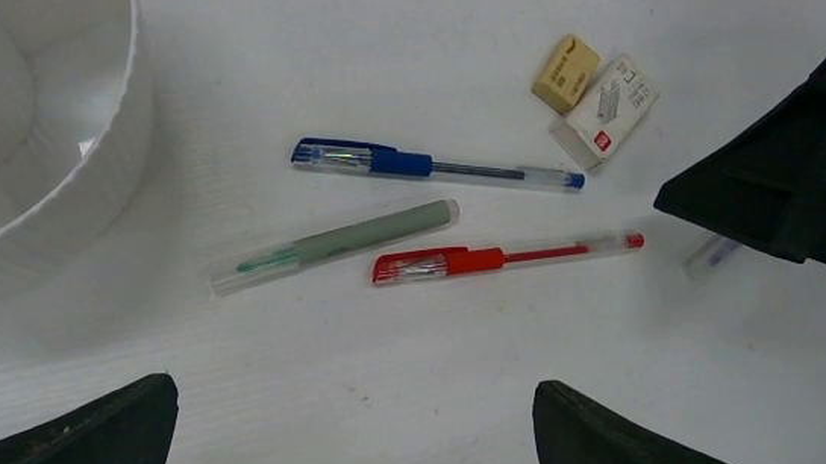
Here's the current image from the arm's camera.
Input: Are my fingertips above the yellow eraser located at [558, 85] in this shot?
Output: No.
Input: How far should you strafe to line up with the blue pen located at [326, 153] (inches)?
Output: Around 0.6 inches to the left.
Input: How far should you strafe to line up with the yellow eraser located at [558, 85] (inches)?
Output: Around 3.8 inches to the right.
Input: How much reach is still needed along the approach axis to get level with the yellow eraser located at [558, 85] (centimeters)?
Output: That'd be 19.4 centimeters.
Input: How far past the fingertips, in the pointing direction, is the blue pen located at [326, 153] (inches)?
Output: About 5.6 inches along the axis.
